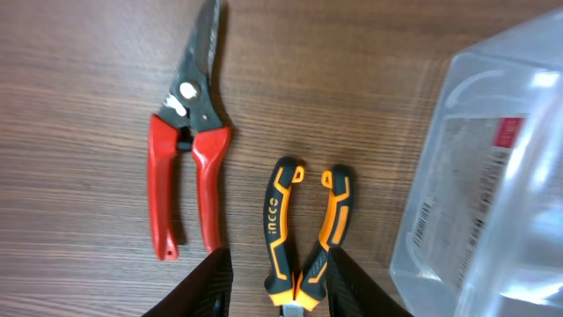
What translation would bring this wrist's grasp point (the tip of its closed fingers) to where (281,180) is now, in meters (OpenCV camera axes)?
(0.001, -0.021, 0.077)

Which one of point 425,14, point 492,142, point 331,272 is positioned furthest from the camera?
point 425,14

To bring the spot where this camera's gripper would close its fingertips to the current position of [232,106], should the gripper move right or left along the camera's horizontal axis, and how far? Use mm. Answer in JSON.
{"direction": "left", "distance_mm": 31}

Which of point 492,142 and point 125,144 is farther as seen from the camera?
point 125,144

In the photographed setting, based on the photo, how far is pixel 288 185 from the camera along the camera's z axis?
175 mm

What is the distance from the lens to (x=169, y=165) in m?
0.182

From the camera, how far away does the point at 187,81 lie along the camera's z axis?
17.2cm

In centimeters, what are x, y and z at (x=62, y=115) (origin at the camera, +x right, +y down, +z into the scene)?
(-14.8, -2.9, 19.0)

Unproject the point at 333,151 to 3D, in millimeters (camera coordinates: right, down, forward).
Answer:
(35, -5, 192)

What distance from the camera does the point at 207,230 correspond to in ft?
0.608

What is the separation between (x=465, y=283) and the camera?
11.0 centimetres

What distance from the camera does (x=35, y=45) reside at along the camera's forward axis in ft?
0.597

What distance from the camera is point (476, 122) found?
0.441ft

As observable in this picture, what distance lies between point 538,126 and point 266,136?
0.136 meters

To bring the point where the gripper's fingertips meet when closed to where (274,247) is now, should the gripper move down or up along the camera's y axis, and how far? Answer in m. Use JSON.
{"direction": "down", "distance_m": 0.023}

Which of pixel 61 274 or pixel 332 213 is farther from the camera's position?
pixel 61 274

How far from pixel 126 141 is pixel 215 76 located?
7.6 cm

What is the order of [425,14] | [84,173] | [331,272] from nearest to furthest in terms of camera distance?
1. [331,272]
2. [425,14]
3. [84,173]

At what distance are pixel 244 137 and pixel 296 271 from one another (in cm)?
10.3

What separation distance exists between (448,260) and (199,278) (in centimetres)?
11.3

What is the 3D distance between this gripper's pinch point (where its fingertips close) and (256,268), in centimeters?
12.3

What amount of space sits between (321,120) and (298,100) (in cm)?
2.0

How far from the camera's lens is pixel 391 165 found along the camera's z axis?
193 mm

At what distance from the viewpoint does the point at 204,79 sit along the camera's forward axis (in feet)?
0.565

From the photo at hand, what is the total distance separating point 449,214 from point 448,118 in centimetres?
6.3

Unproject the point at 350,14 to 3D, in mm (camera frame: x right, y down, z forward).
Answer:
(43, -90, 177)
